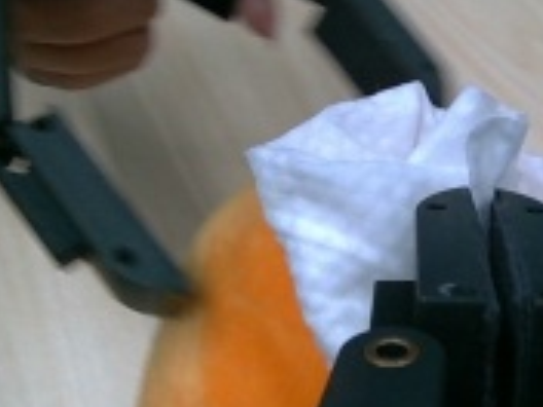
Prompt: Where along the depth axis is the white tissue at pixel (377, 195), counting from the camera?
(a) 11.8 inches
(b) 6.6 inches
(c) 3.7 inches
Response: c

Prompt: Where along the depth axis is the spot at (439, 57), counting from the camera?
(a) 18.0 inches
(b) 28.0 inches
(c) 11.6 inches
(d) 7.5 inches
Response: c

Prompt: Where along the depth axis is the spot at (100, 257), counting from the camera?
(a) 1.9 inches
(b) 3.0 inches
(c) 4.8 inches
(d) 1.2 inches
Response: c

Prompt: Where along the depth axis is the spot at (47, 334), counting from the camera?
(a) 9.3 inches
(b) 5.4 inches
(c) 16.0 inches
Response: a

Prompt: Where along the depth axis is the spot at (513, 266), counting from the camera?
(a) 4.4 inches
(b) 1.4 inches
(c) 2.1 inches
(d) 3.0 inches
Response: d

